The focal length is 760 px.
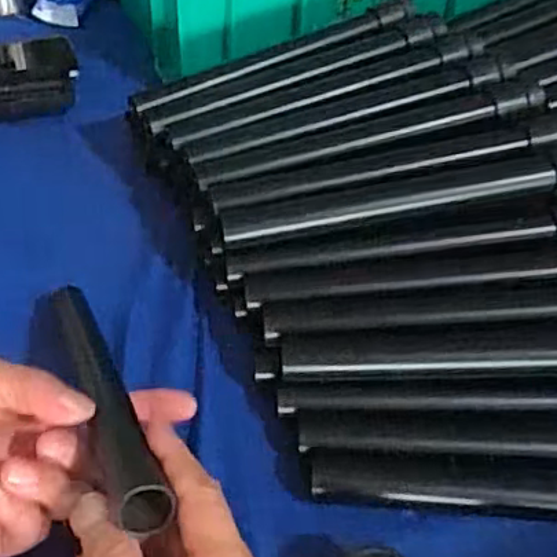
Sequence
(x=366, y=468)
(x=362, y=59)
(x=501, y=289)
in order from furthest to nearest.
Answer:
(x=362, y=59)
(x=501, y=289)
(x=366, y=468)

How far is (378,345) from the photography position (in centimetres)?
44.2

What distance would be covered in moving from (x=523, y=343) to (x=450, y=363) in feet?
0.143

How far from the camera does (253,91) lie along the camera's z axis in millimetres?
572

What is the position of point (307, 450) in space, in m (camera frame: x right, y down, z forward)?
(0.015, 0.095, 0.423)

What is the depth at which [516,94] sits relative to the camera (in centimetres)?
55.6

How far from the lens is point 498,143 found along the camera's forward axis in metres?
0.522

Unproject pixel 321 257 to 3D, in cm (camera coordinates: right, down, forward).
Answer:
(2.6, -1.3, 48.8)

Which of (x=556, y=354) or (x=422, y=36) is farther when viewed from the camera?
(x=422, y=36)

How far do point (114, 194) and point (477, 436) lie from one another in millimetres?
325

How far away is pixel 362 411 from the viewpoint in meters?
0.437

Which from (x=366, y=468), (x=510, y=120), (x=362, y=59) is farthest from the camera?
(x=362, y=59)

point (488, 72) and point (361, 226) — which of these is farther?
point (488, 72)

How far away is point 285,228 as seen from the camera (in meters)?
0.482

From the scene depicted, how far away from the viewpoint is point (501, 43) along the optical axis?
607mm

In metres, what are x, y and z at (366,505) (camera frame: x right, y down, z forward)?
(0.046, 0.121, 0.413)

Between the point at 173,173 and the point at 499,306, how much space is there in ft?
0.829

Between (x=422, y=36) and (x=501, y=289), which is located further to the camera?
(x=422, y=36)

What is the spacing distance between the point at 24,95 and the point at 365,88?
30.3 cm

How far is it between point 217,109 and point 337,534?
1.023ft

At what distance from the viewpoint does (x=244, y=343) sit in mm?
479

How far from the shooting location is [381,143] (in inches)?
20.73

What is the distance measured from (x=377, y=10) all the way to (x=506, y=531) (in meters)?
0.415
